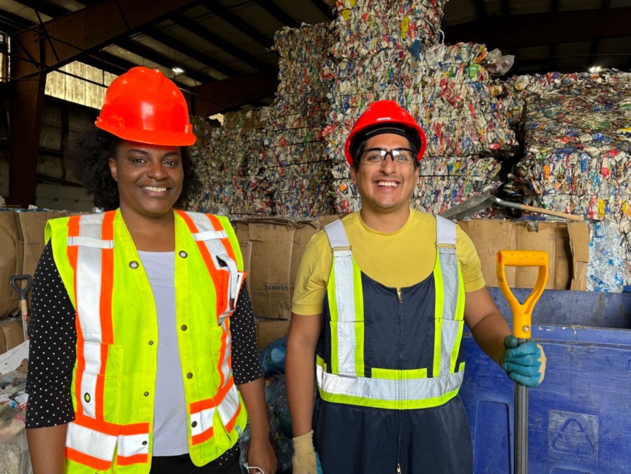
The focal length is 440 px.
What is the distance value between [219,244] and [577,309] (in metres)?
1.96

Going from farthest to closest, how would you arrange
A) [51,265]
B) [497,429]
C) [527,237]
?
[527,237] > [497,429] > [51,265]

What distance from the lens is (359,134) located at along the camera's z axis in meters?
1.66

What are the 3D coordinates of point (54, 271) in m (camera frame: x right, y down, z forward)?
(-0.70, 0.09, 1.17)

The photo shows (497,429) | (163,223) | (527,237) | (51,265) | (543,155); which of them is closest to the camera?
(51,265)

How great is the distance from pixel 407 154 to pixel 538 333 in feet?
2.79

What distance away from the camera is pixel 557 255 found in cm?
300

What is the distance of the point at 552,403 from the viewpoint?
1.62 m

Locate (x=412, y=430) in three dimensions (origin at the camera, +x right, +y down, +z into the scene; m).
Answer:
(0.32, 0.63, 1.42)

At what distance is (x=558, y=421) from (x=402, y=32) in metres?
3.29

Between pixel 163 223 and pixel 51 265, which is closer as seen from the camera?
pixel 51 265

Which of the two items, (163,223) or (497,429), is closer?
(163,223)

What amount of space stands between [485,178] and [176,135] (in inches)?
122

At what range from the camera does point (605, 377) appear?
155cm

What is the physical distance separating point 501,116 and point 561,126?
596 millimetres

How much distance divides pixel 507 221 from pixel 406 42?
6.03ft

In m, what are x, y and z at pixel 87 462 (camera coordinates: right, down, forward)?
(-0.61, 0.60, 1.17)

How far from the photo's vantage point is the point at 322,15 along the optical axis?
8374mm

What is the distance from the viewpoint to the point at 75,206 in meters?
12.1

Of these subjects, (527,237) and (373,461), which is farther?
(527,237)

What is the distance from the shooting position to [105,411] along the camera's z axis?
1181mm

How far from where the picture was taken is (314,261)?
155 centimetres

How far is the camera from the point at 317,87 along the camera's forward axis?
5149 millimetres
